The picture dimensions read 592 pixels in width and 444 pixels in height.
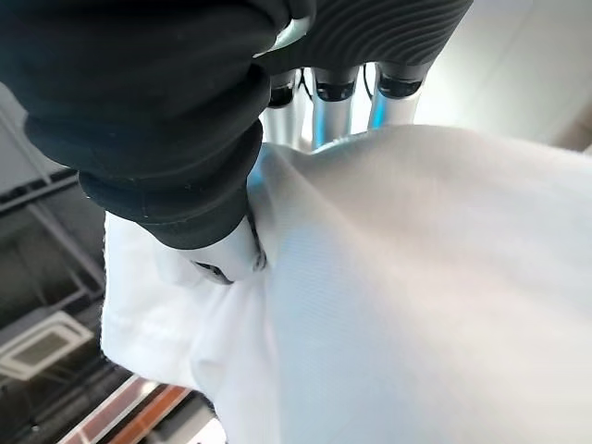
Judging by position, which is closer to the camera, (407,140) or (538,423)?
(538,423)

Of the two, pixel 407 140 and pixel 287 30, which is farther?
pixel 407 140

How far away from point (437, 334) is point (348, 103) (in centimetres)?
10.5

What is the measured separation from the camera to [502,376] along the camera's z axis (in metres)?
0.068

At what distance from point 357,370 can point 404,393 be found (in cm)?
1.1

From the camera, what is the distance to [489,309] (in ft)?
0.256

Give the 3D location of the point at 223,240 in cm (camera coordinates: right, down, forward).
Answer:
(-1.6, 0.1, 7.9)

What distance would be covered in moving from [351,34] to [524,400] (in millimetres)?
105

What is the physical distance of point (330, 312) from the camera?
0.256 ft

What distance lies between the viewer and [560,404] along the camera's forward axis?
0.210ft

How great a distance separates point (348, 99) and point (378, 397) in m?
0.118

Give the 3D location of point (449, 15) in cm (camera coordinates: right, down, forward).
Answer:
(4.7, -6.3, 8.3)

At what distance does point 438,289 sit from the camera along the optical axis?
0.080 metres

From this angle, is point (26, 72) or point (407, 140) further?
point (407, 140)

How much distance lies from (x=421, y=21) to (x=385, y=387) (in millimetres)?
99

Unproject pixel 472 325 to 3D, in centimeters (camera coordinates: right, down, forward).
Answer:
(4.9, 2.3, 7.5)

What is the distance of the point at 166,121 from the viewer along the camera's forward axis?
0.047m

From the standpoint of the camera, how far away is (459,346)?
72mm

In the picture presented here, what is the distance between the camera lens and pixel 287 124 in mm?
144

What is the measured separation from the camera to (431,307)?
0.077 metres

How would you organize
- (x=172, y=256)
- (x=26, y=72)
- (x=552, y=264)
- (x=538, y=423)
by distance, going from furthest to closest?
(x=172, y=256), (x=552, y=264), (x=538, y=423), (x=26, y=72)

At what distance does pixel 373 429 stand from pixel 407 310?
0.095 ft

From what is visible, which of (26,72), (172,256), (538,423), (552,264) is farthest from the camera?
(172,256)
